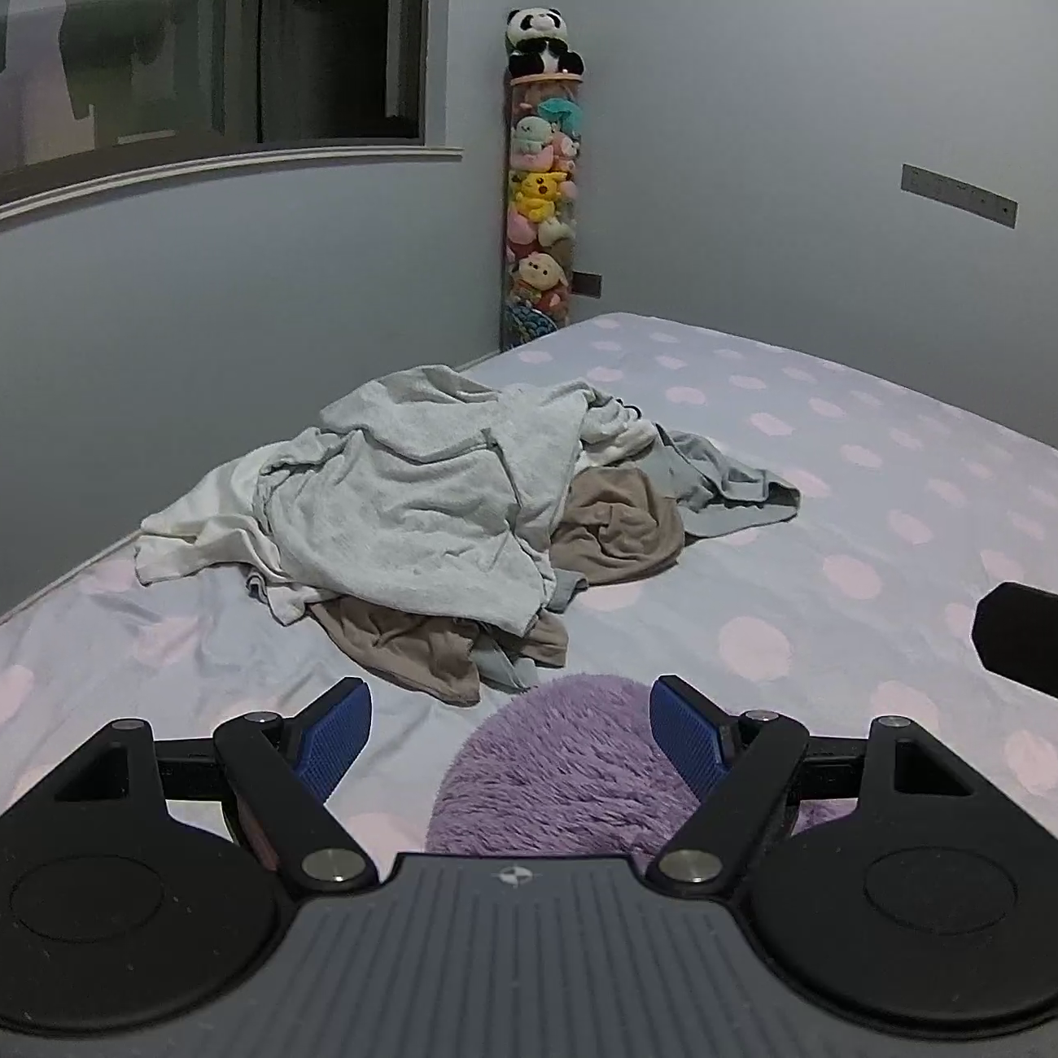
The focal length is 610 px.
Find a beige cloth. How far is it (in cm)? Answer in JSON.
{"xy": [621, 531], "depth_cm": 54.5}
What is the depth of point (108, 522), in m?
1.196
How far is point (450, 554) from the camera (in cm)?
52.5
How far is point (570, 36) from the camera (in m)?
1.643
